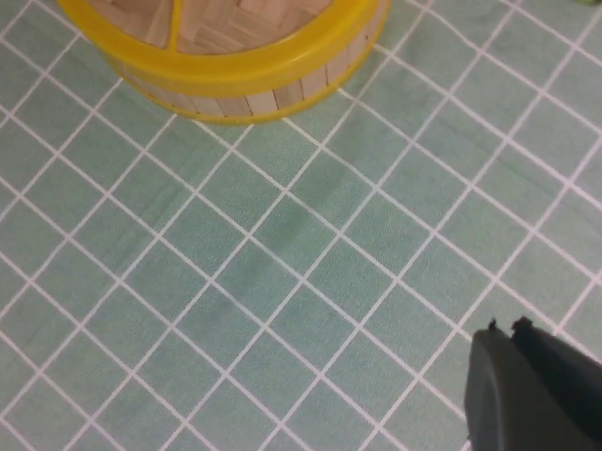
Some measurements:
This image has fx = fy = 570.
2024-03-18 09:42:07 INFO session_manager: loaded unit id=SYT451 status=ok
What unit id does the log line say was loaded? The log line says the unit id is SYT451.
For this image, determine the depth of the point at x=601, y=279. 377 mm
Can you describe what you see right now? I see a pale green surface with a grid of white lines, a round woven basket with a yellow rim at the top left, part of a dark gripper at the bottom right, and a bit of something green at the top right corner.
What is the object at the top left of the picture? A yellow-rimmed woven basket
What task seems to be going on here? Unclear; perhaps moving something to or from a basket
